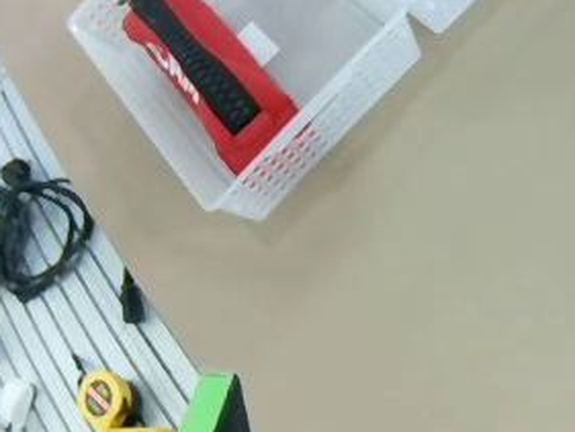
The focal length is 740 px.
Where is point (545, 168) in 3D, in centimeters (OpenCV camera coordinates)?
(18.5, -3.3, 51.3)

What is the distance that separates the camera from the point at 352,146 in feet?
1.947

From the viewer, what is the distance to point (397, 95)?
0.588m

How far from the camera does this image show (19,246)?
93.6 cm

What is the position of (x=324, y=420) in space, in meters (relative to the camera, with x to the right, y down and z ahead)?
(0.024, 0.151, 0.538)

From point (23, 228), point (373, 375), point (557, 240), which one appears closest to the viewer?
point (557, 240)

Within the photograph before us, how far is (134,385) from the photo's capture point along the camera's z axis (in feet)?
2.624

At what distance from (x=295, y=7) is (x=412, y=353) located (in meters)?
0.332

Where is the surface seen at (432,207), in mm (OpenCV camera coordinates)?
(107, -6, 546)

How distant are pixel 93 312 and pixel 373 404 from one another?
1.437 feet

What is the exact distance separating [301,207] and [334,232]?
0.122ft

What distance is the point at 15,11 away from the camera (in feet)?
2.883

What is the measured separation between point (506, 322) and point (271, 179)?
207 mm

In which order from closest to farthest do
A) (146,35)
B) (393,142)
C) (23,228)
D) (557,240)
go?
(557,240), (393,142), (146,35), (23,228)

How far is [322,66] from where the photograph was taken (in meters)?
0.628

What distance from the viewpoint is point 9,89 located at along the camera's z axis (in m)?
1.063

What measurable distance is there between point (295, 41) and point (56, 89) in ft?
0.978

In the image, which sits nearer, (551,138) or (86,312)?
(551,138)

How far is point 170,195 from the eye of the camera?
66.6 centimetres

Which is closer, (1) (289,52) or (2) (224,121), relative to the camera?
(2) (224,121)

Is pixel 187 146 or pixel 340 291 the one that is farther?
pixel 187 146

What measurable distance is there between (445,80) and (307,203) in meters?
0.147

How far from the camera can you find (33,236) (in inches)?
36.86
